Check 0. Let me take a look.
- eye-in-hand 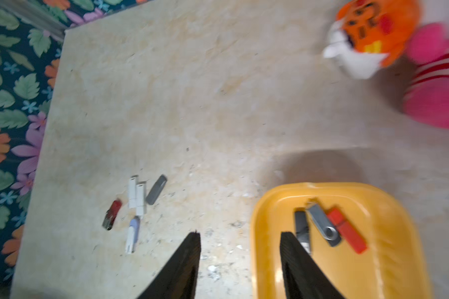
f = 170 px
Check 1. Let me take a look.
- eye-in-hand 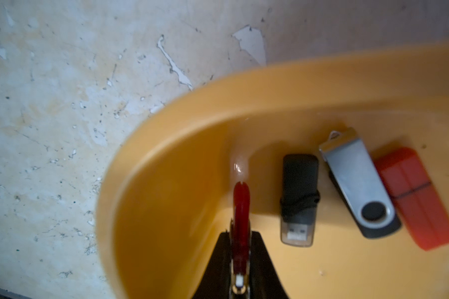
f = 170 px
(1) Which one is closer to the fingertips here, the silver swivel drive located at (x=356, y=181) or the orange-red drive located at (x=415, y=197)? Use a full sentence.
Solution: Between the silver swivel drive located at (x=356, y=181) and the orange-red drive located at (x=415, y=197), my fingertips are closest to the silver swivel drive.
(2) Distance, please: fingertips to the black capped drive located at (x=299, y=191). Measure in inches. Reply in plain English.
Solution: Straight-line range from the fingertips to the black capped drive located at (x=299, y=191): 1.8 in.
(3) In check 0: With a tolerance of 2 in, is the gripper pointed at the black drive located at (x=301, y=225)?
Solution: No
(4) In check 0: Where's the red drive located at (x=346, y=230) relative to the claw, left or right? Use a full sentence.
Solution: The red drive located at (x=346, y=230) lies to the gripper's right.
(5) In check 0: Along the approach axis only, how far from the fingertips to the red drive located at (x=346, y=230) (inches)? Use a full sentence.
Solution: The forward distance from the fingertips along the approach axis to the red drive located at (x=346, y=230) is 3.5 in.
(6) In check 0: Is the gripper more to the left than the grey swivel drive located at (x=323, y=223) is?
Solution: Yes
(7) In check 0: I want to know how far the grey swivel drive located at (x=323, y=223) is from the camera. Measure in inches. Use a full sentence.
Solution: Measured from the camera, the grey swivel drive located at (x=323, y=223) is 8.9 in away.
